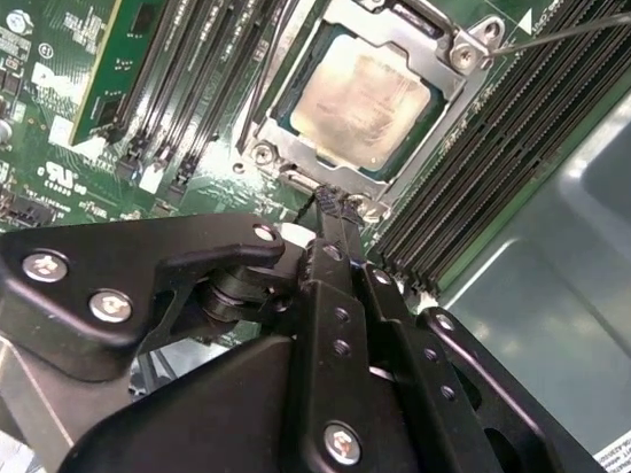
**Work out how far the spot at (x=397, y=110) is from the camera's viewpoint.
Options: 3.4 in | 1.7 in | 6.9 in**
6.9 in

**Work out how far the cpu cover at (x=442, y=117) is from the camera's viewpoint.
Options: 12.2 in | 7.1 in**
7.1 in

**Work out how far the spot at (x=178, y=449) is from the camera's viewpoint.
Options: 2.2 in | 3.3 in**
2.2 in

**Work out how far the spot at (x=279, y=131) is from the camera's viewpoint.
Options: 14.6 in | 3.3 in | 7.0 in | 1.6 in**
7.0 in

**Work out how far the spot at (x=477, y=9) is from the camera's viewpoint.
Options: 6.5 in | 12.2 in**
6.5 in

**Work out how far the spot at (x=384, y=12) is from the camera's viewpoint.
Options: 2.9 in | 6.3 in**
6.3 in

